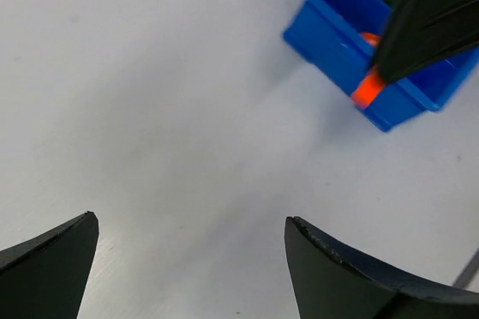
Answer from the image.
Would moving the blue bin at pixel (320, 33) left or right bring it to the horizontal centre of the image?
Left.
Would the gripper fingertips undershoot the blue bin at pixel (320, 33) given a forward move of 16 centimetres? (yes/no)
Yes.
